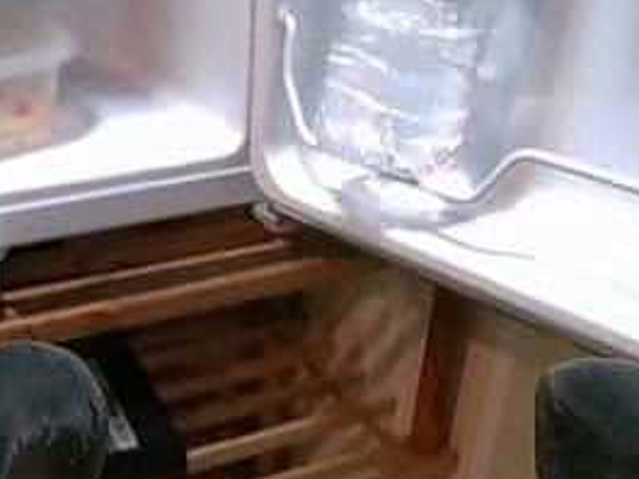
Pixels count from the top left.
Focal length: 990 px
- How far away from the viewer does pixel (628, 64) sit?
- 0.400 metres
- Verify: pixel (427, 185) has smaller depth from the camera than pixel (95, 313). (Y/N)
- Y
- What's the z-distance of pixel (95, 153) from the camera?
- 0.580 metres
- what depth is pixel (490, 180) at
- 0.430 metres
- Work out how far pixel (499, 214) is from the camera's viewpoint.
- 0.429 metres
- How far is pixel (95, 153) located from pixel (628, 64)?
- 0.311 metres
